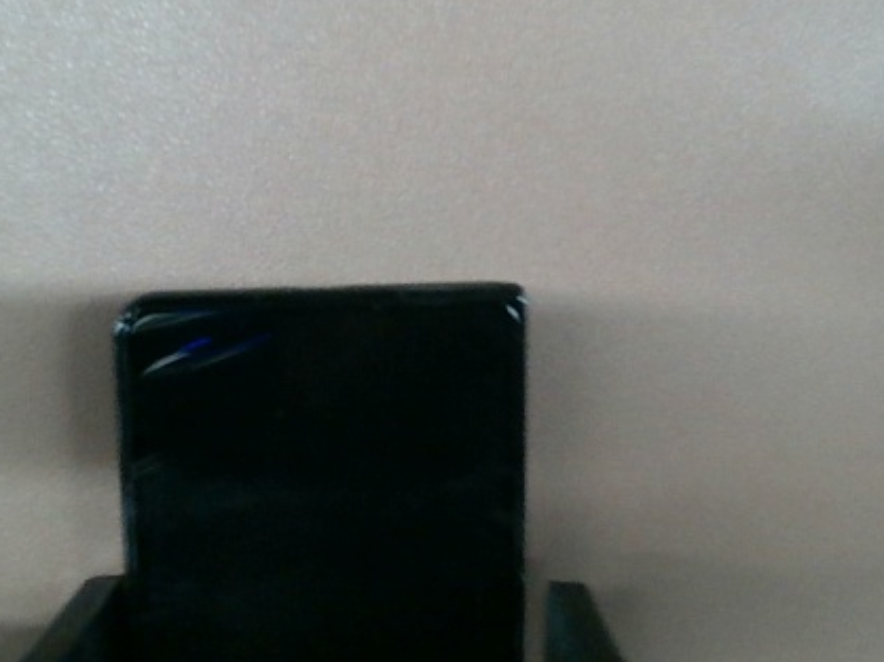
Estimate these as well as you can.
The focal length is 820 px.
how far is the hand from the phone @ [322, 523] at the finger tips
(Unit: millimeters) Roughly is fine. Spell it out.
forty-six millimetres
